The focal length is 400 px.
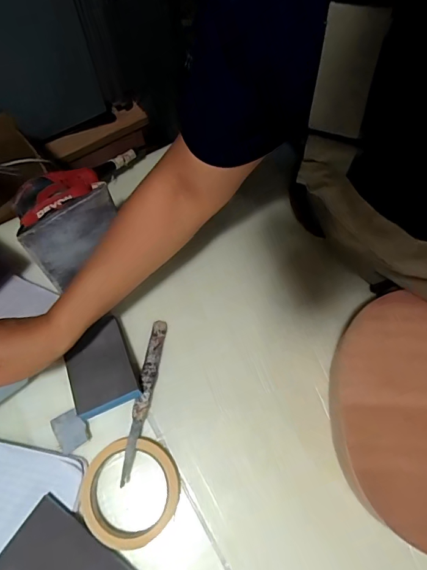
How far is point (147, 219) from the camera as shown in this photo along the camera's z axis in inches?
15.13

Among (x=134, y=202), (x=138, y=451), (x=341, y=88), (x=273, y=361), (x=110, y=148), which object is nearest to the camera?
(x=341, y=88)

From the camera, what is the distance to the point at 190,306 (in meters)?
0.51

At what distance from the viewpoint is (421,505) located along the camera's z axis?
368 millimetres

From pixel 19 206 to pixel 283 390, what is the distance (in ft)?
1.33

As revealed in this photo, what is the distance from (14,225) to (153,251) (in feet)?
0.91

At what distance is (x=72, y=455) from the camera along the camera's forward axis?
0.44 metres

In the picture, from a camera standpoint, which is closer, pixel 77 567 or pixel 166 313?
pixel 77 567

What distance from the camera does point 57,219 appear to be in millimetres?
427

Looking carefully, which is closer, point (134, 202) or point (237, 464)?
point (134, 202)

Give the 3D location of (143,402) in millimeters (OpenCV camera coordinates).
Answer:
(-79, 130, 455)

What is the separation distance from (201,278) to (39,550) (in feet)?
1.08

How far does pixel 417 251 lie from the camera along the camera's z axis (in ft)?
0.88

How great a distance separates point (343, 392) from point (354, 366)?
0.03 meters

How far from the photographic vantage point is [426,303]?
0.42m

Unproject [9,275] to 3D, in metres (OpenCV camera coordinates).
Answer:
(-0.267, -0.013, 0.509)

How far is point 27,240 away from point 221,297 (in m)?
0.24

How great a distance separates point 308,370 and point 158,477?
207 mm

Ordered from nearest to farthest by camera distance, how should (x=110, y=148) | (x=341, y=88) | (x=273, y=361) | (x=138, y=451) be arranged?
(x=341, y=88) → (x=138, y=451) → (x=273, y=361) → (x=110, y=148)

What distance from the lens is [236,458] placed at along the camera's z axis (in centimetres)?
46.1

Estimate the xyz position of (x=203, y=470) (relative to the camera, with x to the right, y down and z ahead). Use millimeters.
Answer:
(-12, 199, 450)

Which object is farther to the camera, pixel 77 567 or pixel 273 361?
pixel 273 361

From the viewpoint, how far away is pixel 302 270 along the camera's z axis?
0.53m
